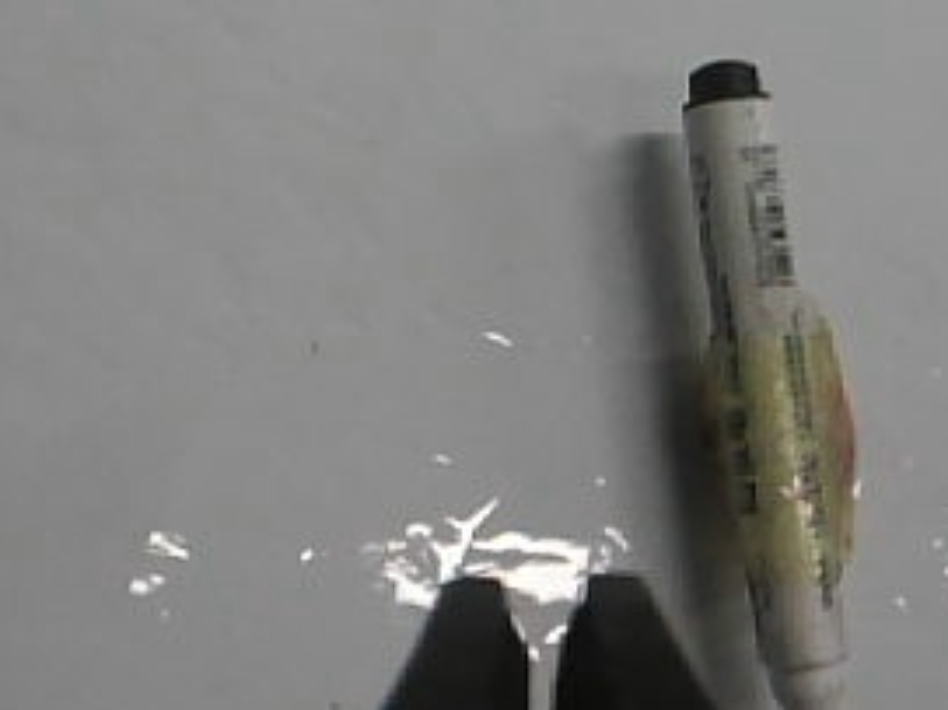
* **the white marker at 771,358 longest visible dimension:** 10.9 cm
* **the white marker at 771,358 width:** 2.4 cm
